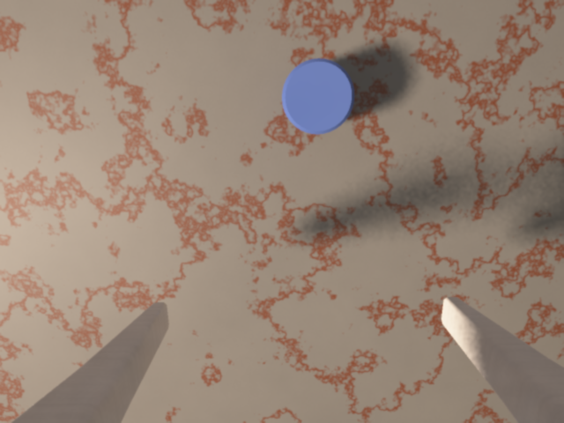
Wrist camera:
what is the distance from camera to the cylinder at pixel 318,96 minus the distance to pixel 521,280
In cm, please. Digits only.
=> -5.2
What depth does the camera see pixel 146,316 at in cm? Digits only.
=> 12.0
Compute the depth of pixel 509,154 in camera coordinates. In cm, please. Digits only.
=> 16.7
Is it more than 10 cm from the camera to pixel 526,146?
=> Yes
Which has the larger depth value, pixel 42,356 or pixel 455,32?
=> pixel 42,356
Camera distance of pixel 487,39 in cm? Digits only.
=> 15.4
